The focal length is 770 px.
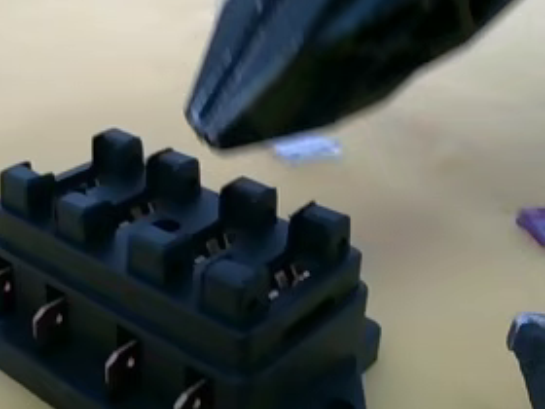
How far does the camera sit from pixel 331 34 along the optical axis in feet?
0.363

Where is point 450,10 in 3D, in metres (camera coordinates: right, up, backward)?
(0.025, 0.027, -0.115)

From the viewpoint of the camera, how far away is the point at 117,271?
0.128 metres

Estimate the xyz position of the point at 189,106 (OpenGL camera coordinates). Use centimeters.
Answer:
(-1.4, 1.7, -13.0)

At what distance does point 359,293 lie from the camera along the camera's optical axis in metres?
0.141

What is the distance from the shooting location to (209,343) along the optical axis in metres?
0.120

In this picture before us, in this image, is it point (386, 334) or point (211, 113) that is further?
point (386, 334)

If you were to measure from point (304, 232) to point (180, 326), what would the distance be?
0.092 feet

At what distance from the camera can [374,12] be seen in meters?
0.110

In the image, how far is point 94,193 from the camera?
0.143 m

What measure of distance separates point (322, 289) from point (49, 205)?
5.5cm

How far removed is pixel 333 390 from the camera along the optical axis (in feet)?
0.441

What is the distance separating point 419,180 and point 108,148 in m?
0.110

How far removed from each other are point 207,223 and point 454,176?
0.118 m

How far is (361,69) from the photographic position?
11.8 cm

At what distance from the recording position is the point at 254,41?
0.121 m

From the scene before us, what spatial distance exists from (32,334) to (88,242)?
0.076 feet

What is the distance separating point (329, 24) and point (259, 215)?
1.61 inches

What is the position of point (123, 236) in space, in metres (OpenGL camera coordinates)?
(-0.027, -0.006, -0.136)
